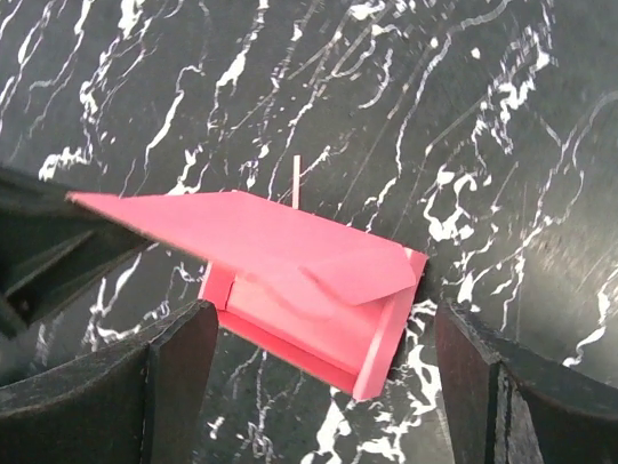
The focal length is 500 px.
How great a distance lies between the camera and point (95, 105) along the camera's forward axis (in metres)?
0.422

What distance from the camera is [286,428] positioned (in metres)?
0.302

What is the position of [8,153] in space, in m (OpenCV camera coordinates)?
(-0.268, -0.070, 0.467)

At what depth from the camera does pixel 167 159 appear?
14.86 inches

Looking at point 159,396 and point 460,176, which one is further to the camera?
point 460,176

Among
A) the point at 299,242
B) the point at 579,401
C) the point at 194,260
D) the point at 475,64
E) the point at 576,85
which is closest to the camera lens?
the point at 579,401

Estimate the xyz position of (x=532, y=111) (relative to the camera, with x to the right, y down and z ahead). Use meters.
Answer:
(0.122, -0.065, 0.262)

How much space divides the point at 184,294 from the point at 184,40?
191 mm

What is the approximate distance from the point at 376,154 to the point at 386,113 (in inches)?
1.02

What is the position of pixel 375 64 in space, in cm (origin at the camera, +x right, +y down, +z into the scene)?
(4.2, -10.4, 31.0)

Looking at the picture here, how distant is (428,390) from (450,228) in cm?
9.1

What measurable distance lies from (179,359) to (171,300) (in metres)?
0.248

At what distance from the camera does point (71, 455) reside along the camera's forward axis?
7.2 centimetres

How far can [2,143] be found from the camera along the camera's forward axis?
47.3 cm

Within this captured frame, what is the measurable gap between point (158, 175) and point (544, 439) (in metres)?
0.352

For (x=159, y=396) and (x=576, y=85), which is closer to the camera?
(x=159, y=396)

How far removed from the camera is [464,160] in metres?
0.275

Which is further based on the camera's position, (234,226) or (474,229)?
(474,229)

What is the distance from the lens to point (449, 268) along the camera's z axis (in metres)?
0.270

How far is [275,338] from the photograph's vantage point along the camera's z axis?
0.304 m

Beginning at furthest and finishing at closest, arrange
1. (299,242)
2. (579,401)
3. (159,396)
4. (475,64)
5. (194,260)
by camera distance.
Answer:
1. (194,260)
2. (475,64)
3. (299,242)
4. (159,396)
5. (579,401)

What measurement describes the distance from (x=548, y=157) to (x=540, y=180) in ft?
0.042

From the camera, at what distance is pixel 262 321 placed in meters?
0.311
